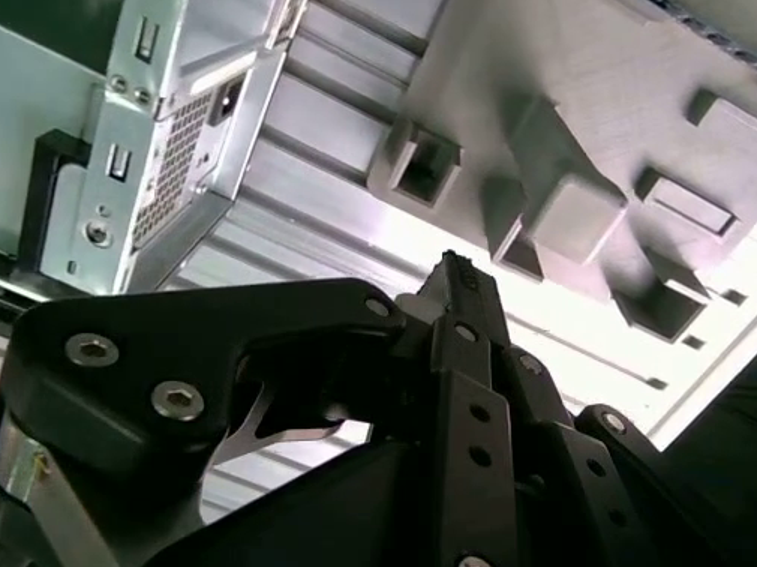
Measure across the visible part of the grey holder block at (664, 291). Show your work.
Actual span ≈ 4.5 cm
Opposite edges: (636, 327), (684, 268)
Span in the image = √((684 - 636)² + (327 - 268)²) = 76 px
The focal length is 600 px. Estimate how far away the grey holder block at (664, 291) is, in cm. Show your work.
Distance = focal length × actual span / span in the image = 600 × 4.5 / 76 = 35.5 cm
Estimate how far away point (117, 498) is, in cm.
7.4
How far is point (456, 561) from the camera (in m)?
0.07
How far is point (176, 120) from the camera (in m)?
0.22
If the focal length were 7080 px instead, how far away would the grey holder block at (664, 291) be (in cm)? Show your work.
Distance = focal length × actual span / span in the image = 7080 × 4.5 / 76 = 419.2 cm
